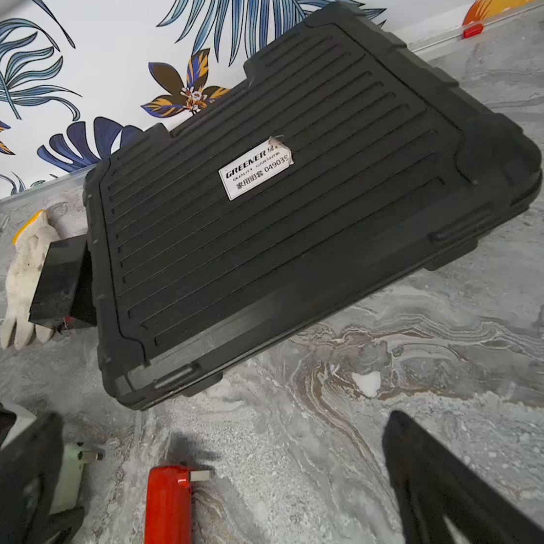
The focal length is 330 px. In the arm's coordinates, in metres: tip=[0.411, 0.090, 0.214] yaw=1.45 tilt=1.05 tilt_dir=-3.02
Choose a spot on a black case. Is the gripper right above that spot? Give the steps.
Black case: pixel (411, 171)
Where the gripper would land: (327, 446)
Offset right in the picture ≈ 0.095 m
Offset up in the picture ≈ 0.163 m
Picture right, in the arm's axes = (cos(yaw), sin(yaw)) = (cos(1.45), sin(1.45)) = (0.121, 0.993)
Picture up, in the arm's axes = (-sin(yaw), cos(yaw)) = (-0.993, 0.121)
Move = offset right × picture right + offset up × picture up = 0.095 × (0.121, 0.993) + 0.163 × (-0.993, 0.121) = (-0.150, 0.114) m
Target = tip + move = (0.411, 0.090) + (-0.150, 0.114) = (0.261, 0.204) m
Length of the move = √((-0.150)² + 0.114²) = 0.188 m
Lined up (within 0.02 m)? 0.188 ≥ 0.02, so no
